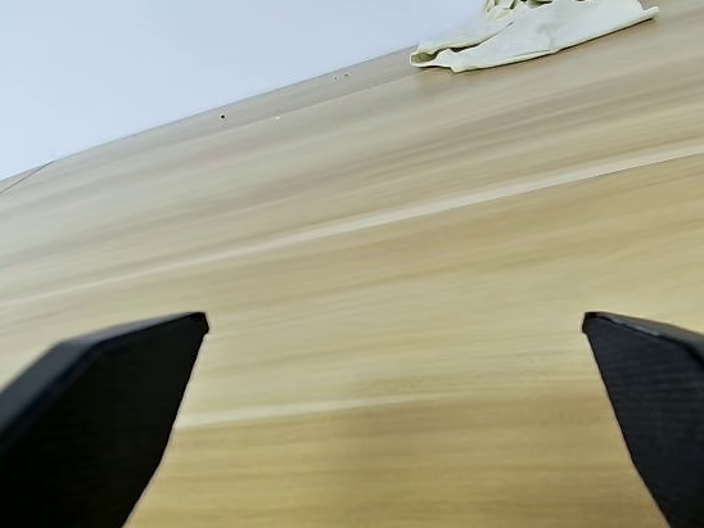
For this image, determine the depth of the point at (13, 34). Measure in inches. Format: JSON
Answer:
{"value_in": 23}
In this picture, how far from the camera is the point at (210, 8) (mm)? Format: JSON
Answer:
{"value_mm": 578}
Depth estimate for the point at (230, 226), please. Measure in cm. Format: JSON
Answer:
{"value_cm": 30}
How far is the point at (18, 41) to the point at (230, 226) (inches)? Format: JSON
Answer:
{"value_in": 23}
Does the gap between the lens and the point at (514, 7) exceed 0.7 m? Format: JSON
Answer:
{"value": false}
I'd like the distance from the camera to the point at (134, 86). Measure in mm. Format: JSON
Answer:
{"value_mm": 644}
